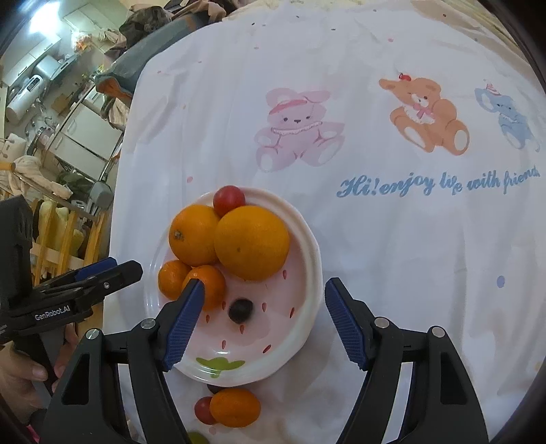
viewer distance to the red cherry tomato - 191 millimeters
range the red cherry tomato located at column 229, row 200 to the mandarin located at column 234, row 407 - 187 millimeters
farther from viewpoint the mandarin vs the dark grape - the dark grape
